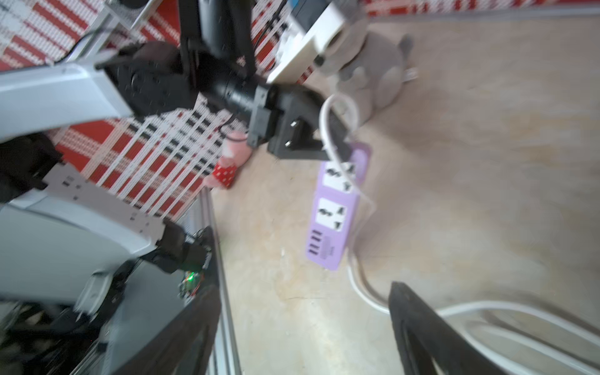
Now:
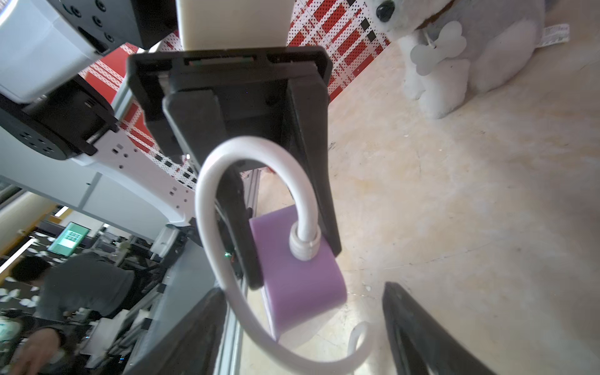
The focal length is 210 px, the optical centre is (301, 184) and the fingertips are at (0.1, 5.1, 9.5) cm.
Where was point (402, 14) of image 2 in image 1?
[330, 63]
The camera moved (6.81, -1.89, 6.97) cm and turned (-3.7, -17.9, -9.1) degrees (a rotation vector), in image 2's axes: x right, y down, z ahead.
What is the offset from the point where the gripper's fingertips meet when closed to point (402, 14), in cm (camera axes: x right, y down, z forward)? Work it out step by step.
In image 1: (330, 63)
Lens distortion: small, but non-square pixels can throw off triangulation
Estimated depth ≈ 21.8 cm
Right of the camera ≈ 10.5 cm
Down from the camera ≈ -16.4 cm
Offset = (right, down, depth) - fingertips = (10.5, -16.4, 21.8) - (0.1, 5.1, 9.5) = (10.4, -21.5, 12.3) cm
Would closing now pinch that exact spot? no
